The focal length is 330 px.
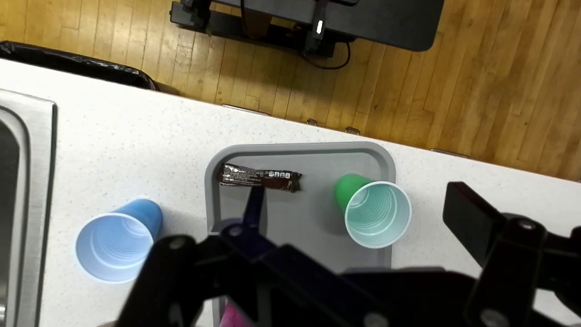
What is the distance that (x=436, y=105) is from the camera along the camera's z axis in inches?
58.93

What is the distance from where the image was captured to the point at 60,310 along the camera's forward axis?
1.716 feet

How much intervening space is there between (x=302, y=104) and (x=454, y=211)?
4.197 feet

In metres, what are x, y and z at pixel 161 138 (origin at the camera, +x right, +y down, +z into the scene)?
(-0.194, -0.037, 0.492)

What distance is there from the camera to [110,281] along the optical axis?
408mm

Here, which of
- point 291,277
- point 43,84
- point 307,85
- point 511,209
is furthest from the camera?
point 307,85

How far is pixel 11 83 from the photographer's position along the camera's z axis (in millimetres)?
450

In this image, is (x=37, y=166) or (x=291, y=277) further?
(x=37, y=166)

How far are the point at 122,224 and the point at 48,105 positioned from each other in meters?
0.192

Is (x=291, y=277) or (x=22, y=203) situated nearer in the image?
(x=291, y=277)

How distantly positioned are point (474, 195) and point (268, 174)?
0.385 meters

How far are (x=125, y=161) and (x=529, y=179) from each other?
26.96 inches

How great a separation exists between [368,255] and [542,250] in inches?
19.62

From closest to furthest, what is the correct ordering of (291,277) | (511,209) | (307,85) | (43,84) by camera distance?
(291,277) < (43,84) < (511,209) < (307,85)

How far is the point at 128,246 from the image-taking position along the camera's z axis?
47.2 cm

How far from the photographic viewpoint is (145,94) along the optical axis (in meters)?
0.479

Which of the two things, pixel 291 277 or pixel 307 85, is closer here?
pixel 291 277

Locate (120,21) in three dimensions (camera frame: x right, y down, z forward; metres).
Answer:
(-0.624, -0.519, 1.211)

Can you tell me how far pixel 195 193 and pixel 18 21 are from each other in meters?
1.168

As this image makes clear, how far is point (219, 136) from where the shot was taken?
0.505m

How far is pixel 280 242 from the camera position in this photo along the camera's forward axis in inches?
21.70

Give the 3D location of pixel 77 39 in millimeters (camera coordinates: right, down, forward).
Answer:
(-777, -448, 1203)

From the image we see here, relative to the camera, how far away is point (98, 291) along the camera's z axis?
1.723 ft
